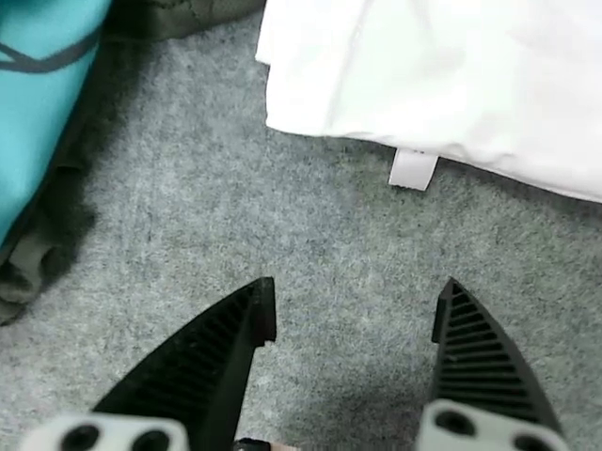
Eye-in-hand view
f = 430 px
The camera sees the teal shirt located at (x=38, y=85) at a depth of 12.7 cm.
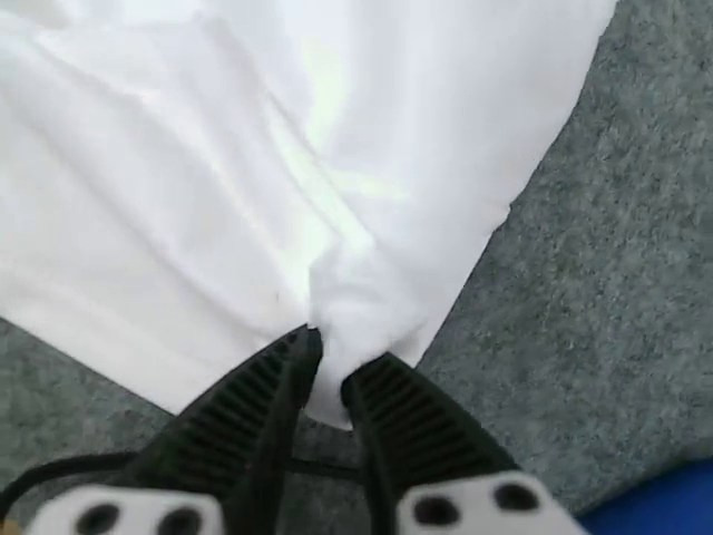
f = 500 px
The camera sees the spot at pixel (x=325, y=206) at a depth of 14.1 cm.
